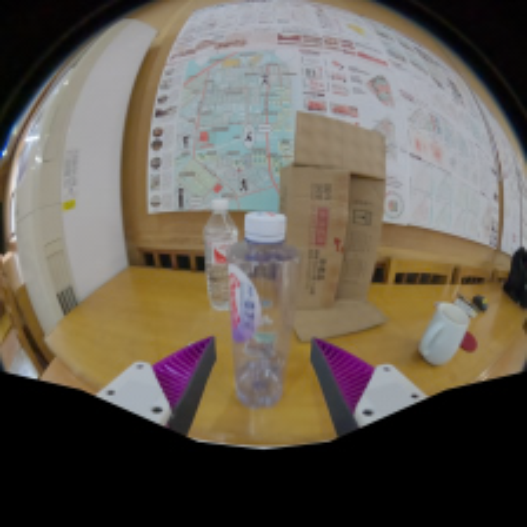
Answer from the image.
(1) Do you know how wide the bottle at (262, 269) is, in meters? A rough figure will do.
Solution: 0.05 meters
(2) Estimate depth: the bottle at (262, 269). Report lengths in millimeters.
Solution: 149 millimeters
